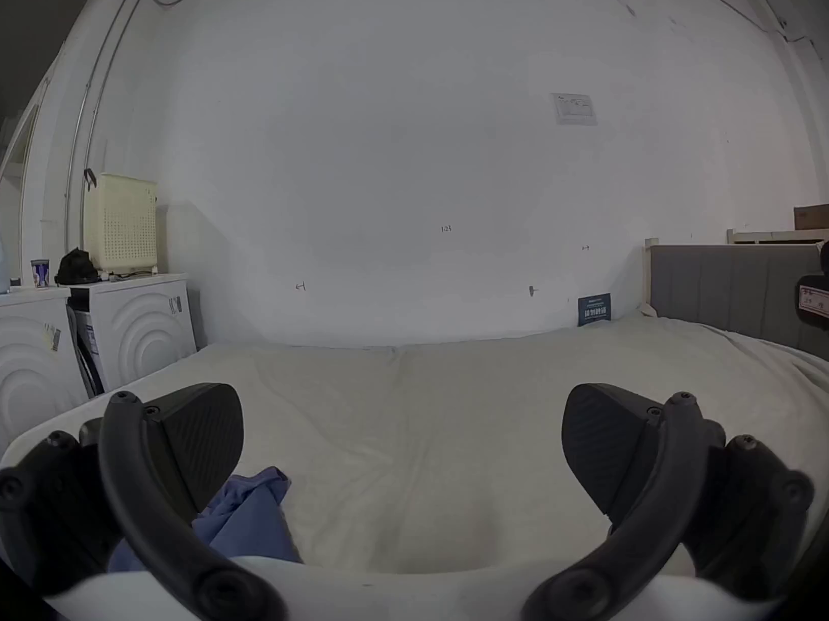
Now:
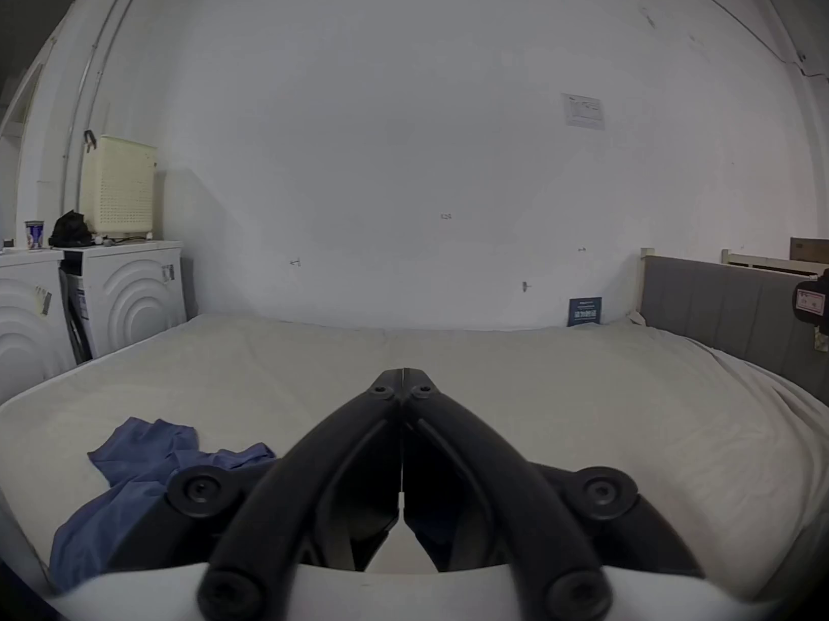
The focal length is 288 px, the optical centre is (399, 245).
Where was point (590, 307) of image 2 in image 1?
[599, 304]
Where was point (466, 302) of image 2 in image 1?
[474, 312]
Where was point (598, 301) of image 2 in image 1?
[607, 297]
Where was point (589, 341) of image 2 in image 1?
[602, 340]
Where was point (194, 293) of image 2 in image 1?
[202, 324]
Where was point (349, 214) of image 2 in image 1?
[350, 235]
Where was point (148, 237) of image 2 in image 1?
[154, 271]
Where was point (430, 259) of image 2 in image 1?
[434, 272]
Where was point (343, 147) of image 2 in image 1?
[339, 169]
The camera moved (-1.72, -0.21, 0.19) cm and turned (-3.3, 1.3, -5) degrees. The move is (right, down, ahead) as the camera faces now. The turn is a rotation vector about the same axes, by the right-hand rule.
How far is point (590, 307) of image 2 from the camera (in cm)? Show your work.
Match in image 1: (599, 304)
Lens distortion: too large to triangulate
Estimated depth ≈ 110.2 cm
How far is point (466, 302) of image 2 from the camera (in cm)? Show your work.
Match in image 1: (474, 312)
Lens distortion: small
Corrected for the turn = (474, 312) rotated by (3.3, -1.3, 5) degrees = (461, 300)
Shift in x = 461 − 466 = -5 px, too small to triangulate
Estimated depth ≈ 115.1 cm
